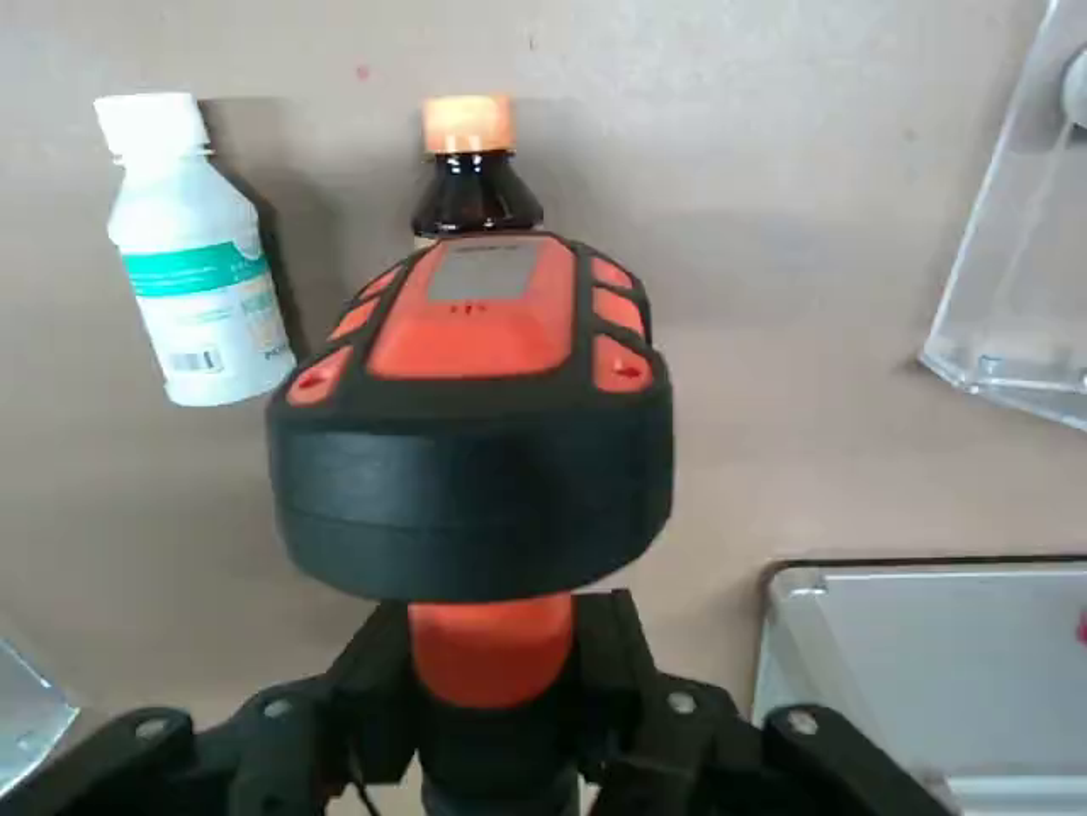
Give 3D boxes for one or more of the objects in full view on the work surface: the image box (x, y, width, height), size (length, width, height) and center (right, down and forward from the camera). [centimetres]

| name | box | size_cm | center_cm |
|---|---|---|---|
| white plastic bottle | [95, 94, 201, 312] | [9.6, 4.0, 4.4] | [-11.6, -5.5, 22.7] |

